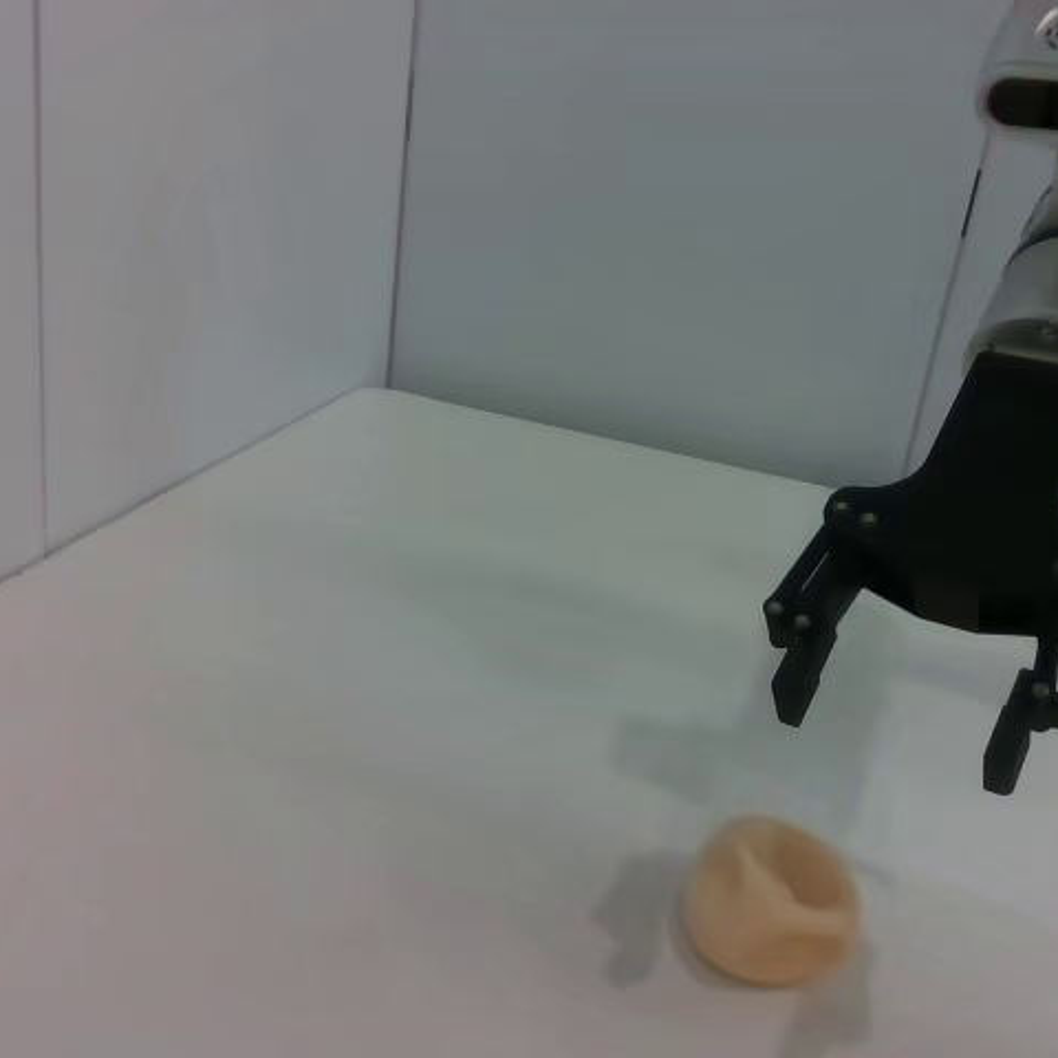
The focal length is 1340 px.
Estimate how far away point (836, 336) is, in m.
0.93
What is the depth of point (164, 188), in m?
0.69
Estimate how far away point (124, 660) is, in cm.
59.1
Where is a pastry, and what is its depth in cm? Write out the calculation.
Position in the image: (774, 900)
Edges: (689, 870), (857, 942)
Size in the image = sqrt((857 - 689)^2 + (942 - 870)^2) = 183 px
Actual size ≈ 6.2 cm
Depth = focal length * actual size / size in the image = 1340 * 6.2 / 183 = 45.4 cm
